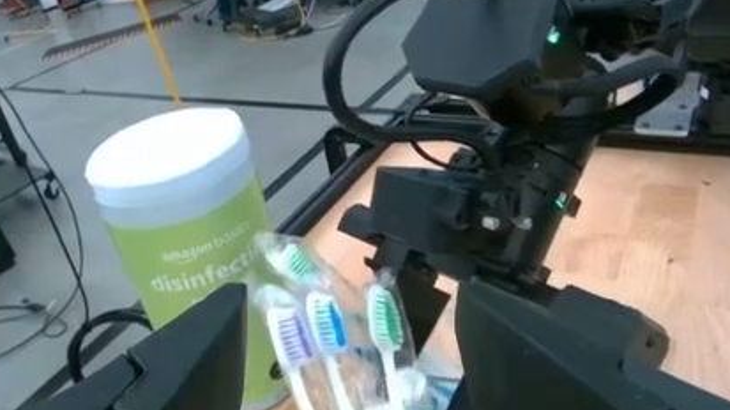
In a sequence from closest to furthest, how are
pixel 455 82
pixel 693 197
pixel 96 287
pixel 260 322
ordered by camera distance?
pixel 455 82 < pixel 260 322 < pixel 693 197 < pixel 96 287

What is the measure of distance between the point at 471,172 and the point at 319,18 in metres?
4.873

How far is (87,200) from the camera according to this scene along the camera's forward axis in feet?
8.797

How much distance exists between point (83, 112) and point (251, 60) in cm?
125.7

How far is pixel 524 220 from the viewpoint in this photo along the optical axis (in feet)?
0.929

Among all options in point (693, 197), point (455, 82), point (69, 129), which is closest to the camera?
point (455, 82)

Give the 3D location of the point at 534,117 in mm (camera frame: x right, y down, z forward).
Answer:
(78, -41, 277)

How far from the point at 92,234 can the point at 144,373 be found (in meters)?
2.658

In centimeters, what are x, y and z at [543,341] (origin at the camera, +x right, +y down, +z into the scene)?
(2.4, 1.9, 8.2)

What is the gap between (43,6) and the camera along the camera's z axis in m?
5.984

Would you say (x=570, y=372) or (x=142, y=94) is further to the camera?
(x=142, y=94)

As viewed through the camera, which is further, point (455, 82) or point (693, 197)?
point (693, 197)

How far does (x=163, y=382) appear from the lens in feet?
0.212

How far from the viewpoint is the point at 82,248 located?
2.349m

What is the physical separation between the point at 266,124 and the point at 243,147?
2.855m

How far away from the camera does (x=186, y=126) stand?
0.368 m

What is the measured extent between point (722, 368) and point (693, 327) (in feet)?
0.130

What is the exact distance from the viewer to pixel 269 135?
301.3 cm

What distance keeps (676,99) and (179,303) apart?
61.4 centimetres

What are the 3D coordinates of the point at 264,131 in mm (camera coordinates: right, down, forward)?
(-554, -399, 3074)

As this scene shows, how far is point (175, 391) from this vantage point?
6.3 cm

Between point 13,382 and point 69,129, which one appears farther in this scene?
point 69,129

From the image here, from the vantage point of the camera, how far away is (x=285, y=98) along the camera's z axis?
11.273ft
